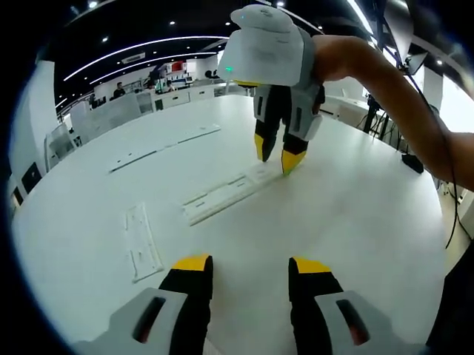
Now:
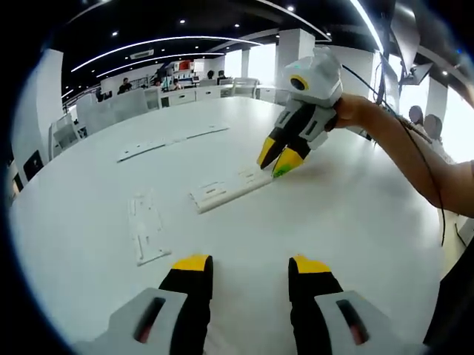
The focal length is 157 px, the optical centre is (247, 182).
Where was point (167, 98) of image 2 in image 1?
[160, 101]
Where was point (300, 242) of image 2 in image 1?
[298, 252]
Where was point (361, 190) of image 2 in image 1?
[362, 189]
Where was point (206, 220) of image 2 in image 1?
[198, 232]
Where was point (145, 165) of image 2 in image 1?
[136, 174]
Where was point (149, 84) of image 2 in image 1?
[142, 87]
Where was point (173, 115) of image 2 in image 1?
[165, 119]
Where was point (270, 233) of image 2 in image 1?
[266, 244]
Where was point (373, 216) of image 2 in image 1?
[376, 217]
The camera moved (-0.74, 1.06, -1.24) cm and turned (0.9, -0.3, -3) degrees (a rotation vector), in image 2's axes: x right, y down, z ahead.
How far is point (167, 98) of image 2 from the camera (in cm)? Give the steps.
Same point in image 1: (160, 101)
Lens distortion: too large to triangulate
Estimated depth: about 168.0 cm
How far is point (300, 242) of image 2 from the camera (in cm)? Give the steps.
Same point in image 1: (298, 252)
Lens distortion: too large to triangulate
Estimated depth: about 13.9 cm
